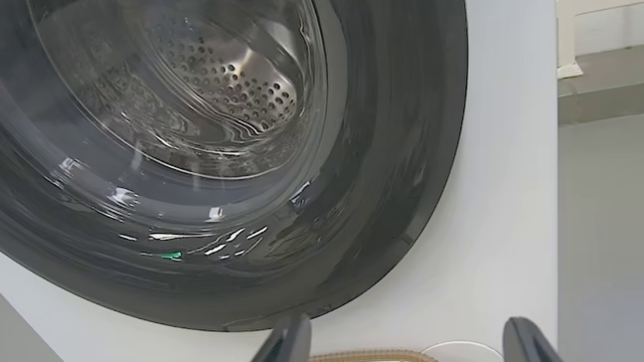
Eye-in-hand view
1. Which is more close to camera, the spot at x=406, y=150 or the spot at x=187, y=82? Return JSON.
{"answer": "spot at x=406, y=150"}
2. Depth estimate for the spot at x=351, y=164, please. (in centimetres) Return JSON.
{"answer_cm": 36.2}
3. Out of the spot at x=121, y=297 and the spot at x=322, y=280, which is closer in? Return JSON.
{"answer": "spot at x=322, y=280"}
